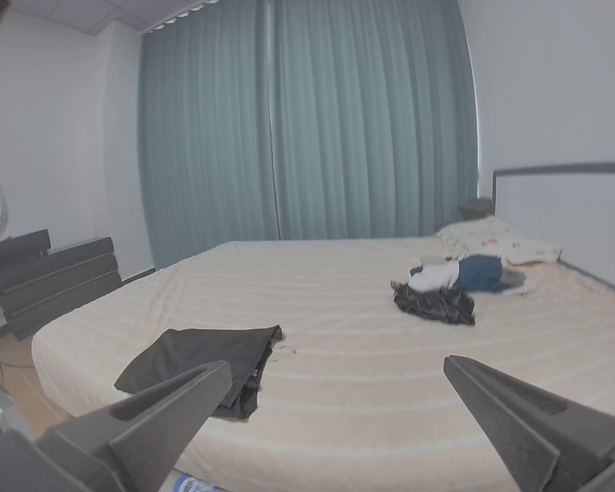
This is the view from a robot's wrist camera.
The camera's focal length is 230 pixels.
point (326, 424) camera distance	12.3 in.
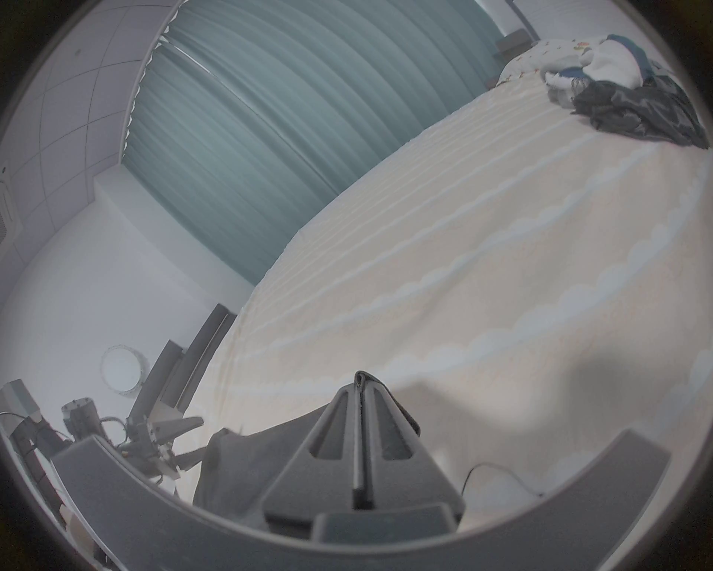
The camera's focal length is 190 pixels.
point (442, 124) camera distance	23.8 in.
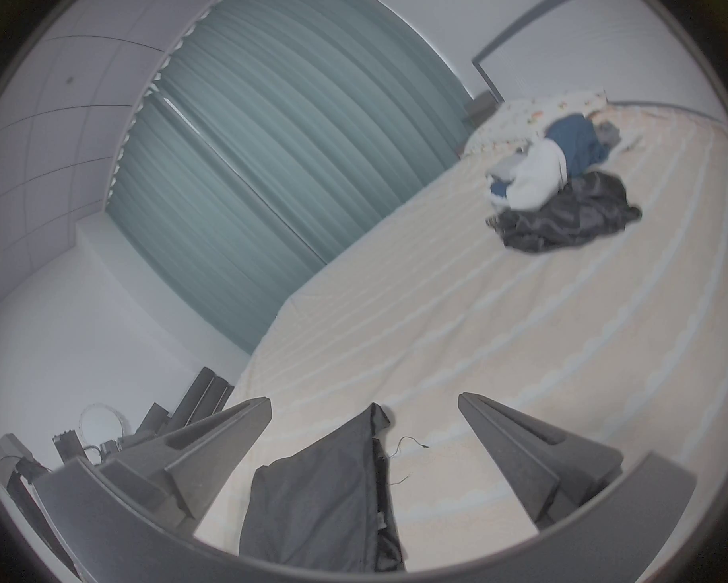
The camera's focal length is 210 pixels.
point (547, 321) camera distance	7.7 in.
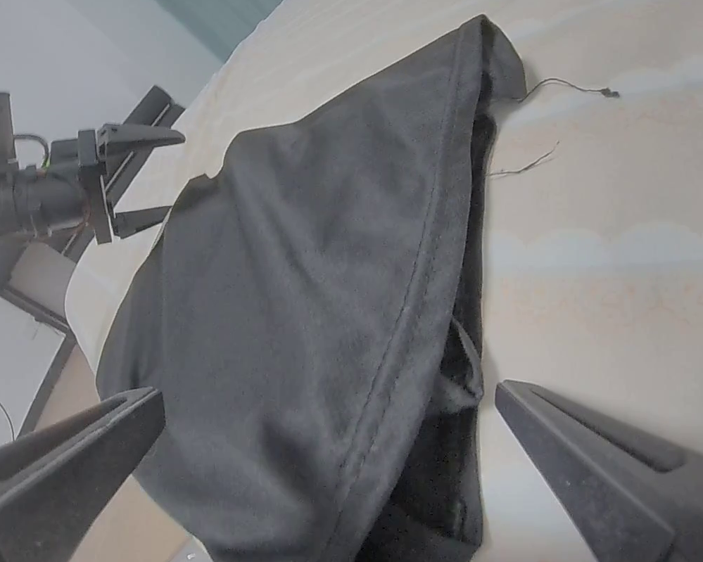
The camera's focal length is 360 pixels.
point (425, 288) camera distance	4.8 in.
